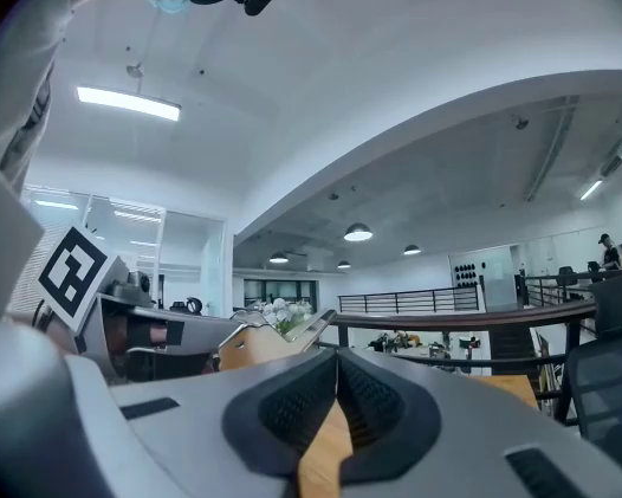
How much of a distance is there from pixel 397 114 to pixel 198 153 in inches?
113.59

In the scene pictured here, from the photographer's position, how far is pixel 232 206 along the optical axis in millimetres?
2812

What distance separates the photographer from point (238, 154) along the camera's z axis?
285.3 centimetres

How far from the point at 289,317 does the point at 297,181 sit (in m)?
1.368

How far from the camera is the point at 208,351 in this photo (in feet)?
0.439

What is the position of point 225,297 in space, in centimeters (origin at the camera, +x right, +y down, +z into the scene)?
(-127.7, 69.5, 250.6)

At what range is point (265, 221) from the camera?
2359 millimetres

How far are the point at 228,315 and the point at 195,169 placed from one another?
224.4 cm

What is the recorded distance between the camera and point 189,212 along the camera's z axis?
2.397 meters

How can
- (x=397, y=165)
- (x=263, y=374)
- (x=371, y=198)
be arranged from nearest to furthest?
(x=263, y=374)
(x=397, y=165)
(x=371, y=198)

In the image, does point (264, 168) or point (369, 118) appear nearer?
point (369, 118)

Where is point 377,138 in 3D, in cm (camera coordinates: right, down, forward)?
(42.8, -75.1, 105.4)

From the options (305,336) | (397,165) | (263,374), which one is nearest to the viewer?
(263,374)

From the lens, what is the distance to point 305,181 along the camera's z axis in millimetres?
1576

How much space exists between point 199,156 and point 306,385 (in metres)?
3.374

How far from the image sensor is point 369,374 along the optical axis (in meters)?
0.068

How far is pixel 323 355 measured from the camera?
0.092 meters

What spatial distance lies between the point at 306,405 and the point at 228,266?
285.6cm

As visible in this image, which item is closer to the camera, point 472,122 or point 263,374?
point 263,374

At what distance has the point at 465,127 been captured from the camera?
5.866ft

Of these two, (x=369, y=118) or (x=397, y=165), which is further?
(x=397, y=165)

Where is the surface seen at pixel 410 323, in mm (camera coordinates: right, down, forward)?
(497, 376, 767)

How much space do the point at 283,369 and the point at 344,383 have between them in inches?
1.67
